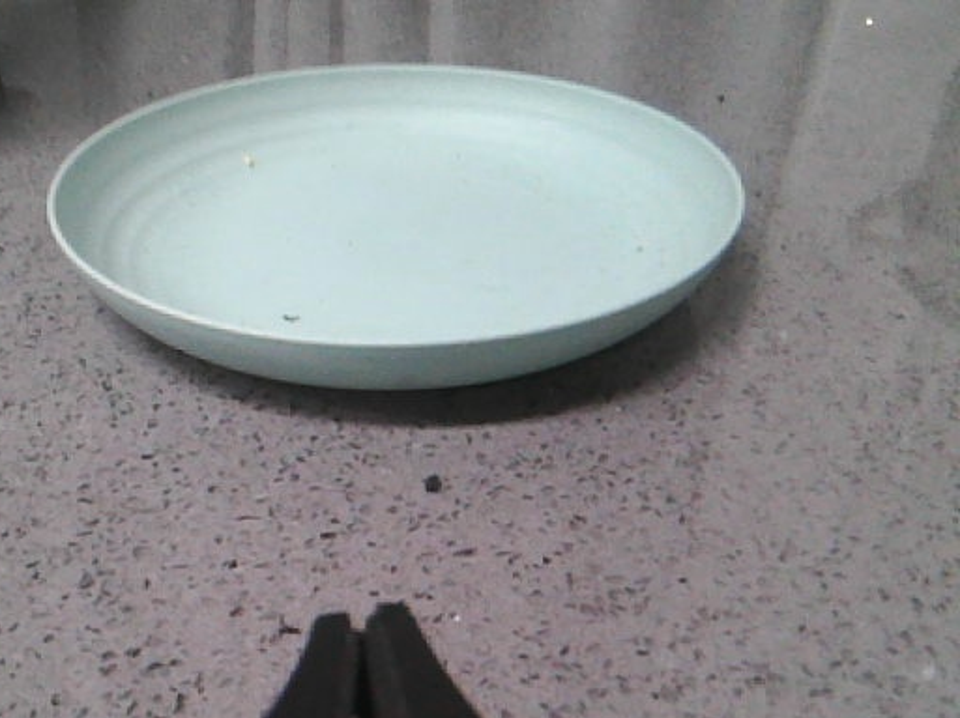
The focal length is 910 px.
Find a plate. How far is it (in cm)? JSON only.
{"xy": [347, 225], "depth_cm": 29.9}
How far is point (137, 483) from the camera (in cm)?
20.6
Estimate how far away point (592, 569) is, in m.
0.18
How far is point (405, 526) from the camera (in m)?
0.19
